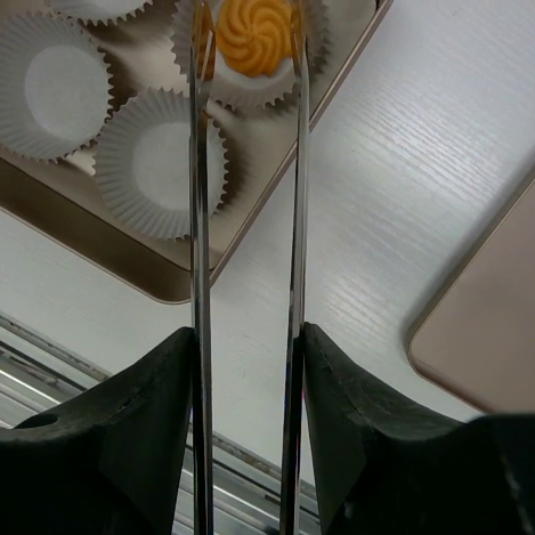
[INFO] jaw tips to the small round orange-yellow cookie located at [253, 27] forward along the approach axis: 0.15 m
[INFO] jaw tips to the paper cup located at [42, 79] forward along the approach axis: 0.15 m
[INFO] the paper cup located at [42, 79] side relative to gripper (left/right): left
